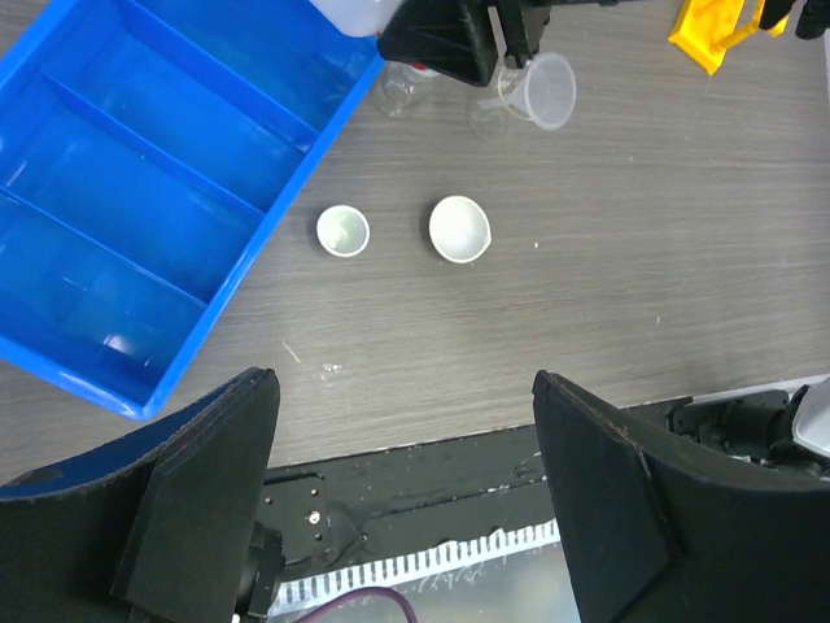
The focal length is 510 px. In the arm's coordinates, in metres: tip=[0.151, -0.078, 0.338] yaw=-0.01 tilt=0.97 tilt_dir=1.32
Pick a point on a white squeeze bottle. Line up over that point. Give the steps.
White squeeze bottle: pixel (358, 18)
Where the gripper would land: (289, 353)
Gap right in the image ≈ 0.015 m
Gap up in the image ≈ 0.191 m
Image right, in the arm's axes = (cos(yaw), sin(yaw)) = (cos(-0.01), sin(-0.01)) = (1.000, -0.010)
Image up, in the arm's axes = (-sin(yaw), cos(yaw)) = (0.010, 1.000)
Move = gap right * image right + gap up * image up = 0.015 * (1.000, -0.010) + 0.191 * (0.010, 1.000) = (0.017, 0.191) m
New position = tip + move = (0.151, -0.078) + (0.017, 0.191) = (0.168, 0.113) m
Length of the move = sqrt(0.017^2 + 0.191^2) = 0.192 m
Lined up before moving (within 0.02 m)? 0.192 >= 0.02, so no
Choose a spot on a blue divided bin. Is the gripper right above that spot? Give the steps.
Blue divided bin: pixel (169, 123)
Where the gripper would land: (289, 353)
Gap right in the image ≈ -0.103 m
Gap up in the image ≈ 0.195 m
Image right, in the arm's axes = (cos(yaw), sin(yaw)) = (cos(-0.01), sin(-0.01)) = (1.000, -0.010)
Image up, in the arm's axes = (-sin(yaw), cos(yaw)) = (0.010, 1.000)
Move = gap right * image right + gap up * image up = -0.103 * (1.000, -0.010) + 0.195 * (0.010, 1.000) = (-0.101, 0.196) m
New position = tip + move = (0.151, -0.078) + (-0.101, 0.196) = (0.050, 0.118) m
Length of the move = sqrt((-0.101)^2 + 0.196^2) = 0.220 m
Lined up (within 0.02 m)? 0.220 >= 0.02, so no
